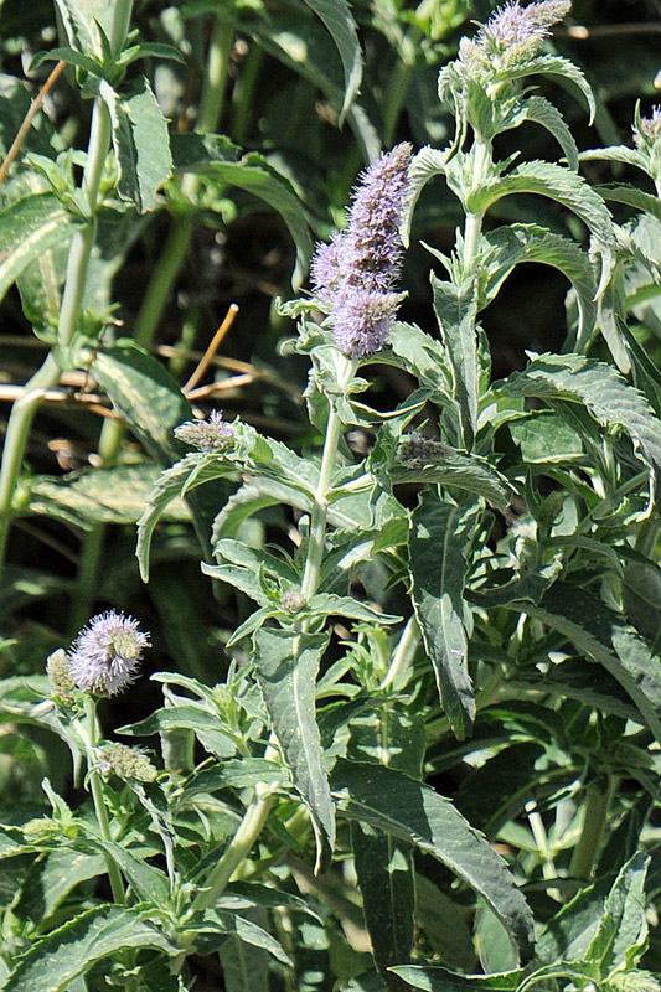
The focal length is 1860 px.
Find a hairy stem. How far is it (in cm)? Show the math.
Location: (101, 800)
Opposite edges: (86, 701), (118, 904)
Apparent size = sqrt((118 - 86)**2 + (904 - 701)**2) = 206 px
Physical size ~ 4.5 cm
Distance from the camera = focal length * physical size / apparent size = 1860 * 4.5 / 206 = 40.6 cm
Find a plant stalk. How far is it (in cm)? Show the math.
Location: (593, 827)
Opposite edges: (578, 877), (609, 775)
Apparent size = sqrt((609 - 578)**2 + (877 - 775)**2) = 107 px
Physical size ~ 2.8 cm
Distance from the camera = focal length * physical size / apparent size = 1860 * 2.8 / 107 = 48.7 cm
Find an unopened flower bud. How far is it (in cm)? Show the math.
Location: (125, 763)
Opposite edges: (97, 754), (158, 773)
Apparent size = sqrt((158 - 97)**2 + (773 - 754)**2) = 64 px
Physical size ~ 1.3 cm
Distance from the camera = focal length * physical size / apparent size = 1860 * 1.3 / 64 = 37.8 cm
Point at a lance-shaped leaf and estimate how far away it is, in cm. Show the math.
Location: (380, 846)
Opposite edges: (385, 704), (387, 985)
Apparent size = sqrt((387 - 385)**2 + (985 - 704)**2) = 281 px
Physical size ~ 6.6 cm
Distance from the camera = focal length * physical size / apparent size = 1860 * 6.6 / 281 = 43.7 cm
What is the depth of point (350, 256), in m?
0.383
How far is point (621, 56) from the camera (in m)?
0.612
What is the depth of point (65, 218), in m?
0.482
